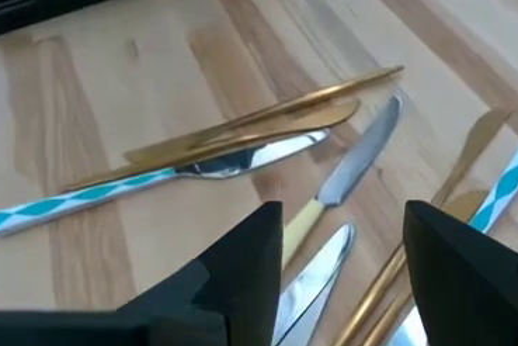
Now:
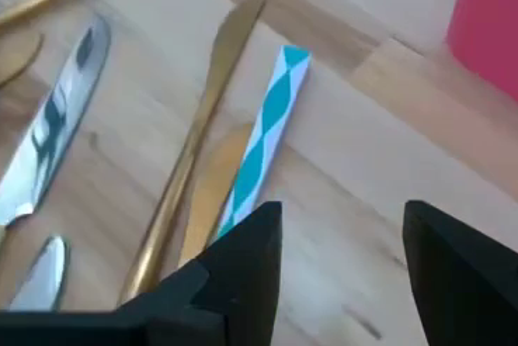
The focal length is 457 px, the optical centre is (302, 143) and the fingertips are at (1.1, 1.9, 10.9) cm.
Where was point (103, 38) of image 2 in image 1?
[396, 112]
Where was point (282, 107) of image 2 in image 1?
[512, 187]
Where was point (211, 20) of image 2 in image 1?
[470, 116]
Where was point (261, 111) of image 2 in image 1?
[496, 186]
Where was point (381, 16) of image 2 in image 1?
out of view
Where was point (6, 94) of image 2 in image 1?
[333, 132]
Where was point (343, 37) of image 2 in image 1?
out of view
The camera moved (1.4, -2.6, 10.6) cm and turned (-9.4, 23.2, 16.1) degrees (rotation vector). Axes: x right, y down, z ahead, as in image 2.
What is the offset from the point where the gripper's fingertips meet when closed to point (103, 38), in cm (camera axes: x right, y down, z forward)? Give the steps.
Same point in image 1: (396, 112)
Lens distortion: small
Corrected for the turn = (396, 112) rotated by (9.4, -23.2, -16.1) degrees = (187, 36)
Parallax in x = 187 - 103 = 84 px
Pixels from centre = 187 - 302 = -115 px
Depth = (focal length * move right - pixels from centre * move ahead) / parallax = (457 * 1.4 - (-115) * 10.6) / 84 = (639.8 - (-1219)) / 84 = 1858.8 / 84 = 22.1 cm
Right of the camera = (x - centre x) * depth / focal length = (103 - 302) * 22.1 / 457 = -9.6 cm
Down from the camera = (y - centre y) * depth / focal length = (38 - 143) * 22.1 / 457 = -5.1 cm
From the fingertips = (right, down, depth) - fingertips = (-9.6, -5.1, 22.1) - (1.1, 1.9, 10.9) = (-10.7, -7.0, 11.2) cm
Is that point where the fingertips would close? no
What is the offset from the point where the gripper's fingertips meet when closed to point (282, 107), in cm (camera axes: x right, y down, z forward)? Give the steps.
Same point in image 1: (512, 187)
Lens distortion: small
Corrected for the turn = (512, 187) rotated by (9.4, -23.2, -16.1) degrees = (310, 81)
Parallax in x = 310 - 282 = 28 px
Pixels from centre = 310 - 302 = 8 px
Depth = (focal length * move right - pixels from centre * move ahead) / parallax = (457 * 1.4 - 8 * 10.6) / 28 = (639.8 - 84.8) / 28 = 555 / 28 = 19.8 cm
Right of the camera = (x - centre x) * depth / focal length = (282 - 302) * 19.8 / 457 = -0.9 cm
Down from the camera = (y - centre y) * depth / focal length = (107 - 143) * 19.8 / 457 = -1.6 cm
From the fingertips = (right, down, depth) - fingertips = (-0.9, -1.6, 19.8) - (1.1, 1.9, 10.9) = (-2.0, -3.5, 8.9) cm
Is that point where the fingertips would close? no
